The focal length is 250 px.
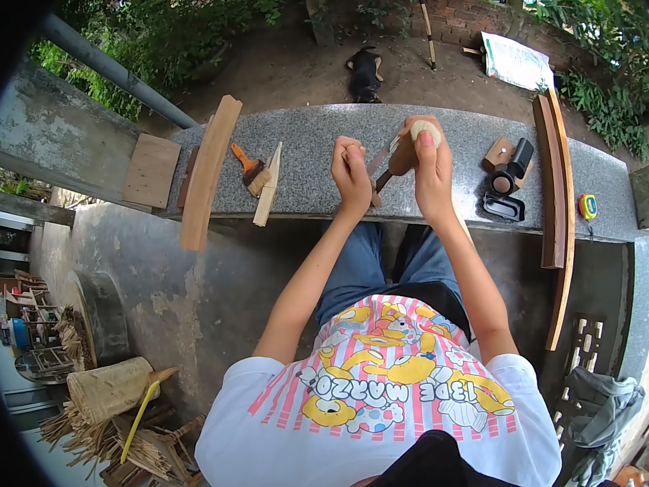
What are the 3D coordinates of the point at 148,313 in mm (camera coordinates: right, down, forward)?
(-1253, 474, 1366)

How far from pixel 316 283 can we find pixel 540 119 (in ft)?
2.294

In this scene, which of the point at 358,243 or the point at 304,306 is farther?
the point at 358,243

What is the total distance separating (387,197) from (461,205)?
16.7 cm

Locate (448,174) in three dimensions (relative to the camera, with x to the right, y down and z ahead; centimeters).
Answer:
(13.5, -7.7, 24.1)

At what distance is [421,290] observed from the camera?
0.429 meters

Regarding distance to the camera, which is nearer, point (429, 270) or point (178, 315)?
point (429, 270)

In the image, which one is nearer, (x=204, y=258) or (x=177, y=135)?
(x=177, y=135)

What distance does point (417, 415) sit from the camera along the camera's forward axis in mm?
187

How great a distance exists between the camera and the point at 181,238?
57.6 centimetres

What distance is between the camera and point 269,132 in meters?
0.606

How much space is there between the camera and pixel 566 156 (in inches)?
15.01

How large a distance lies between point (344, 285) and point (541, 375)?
1.269 metres

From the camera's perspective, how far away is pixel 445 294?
0.423m

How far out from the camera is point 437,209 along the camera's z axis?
25.9 cm

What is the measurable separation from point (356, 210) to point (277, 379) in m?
0.266

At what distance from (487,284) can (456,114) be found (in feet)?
1.478

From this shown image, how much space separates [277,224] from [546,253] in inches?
50.43

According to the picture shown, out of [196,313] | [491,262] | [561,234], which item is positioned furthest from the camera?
[196,313]

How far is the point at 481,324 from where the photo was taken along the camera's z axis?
1.013 feet

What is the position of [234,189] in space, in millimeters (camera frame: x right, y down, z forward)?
(-238, -140, 608)

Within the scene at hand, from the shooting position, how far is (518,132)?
0.451 metres

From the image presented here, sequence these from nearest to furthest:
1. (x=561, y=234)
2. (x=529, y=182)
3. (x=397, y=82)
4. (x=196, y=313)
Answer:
(x=561, y=234) < (x=529, y=182) < (x=196, y=313) < (x=397, y=82)
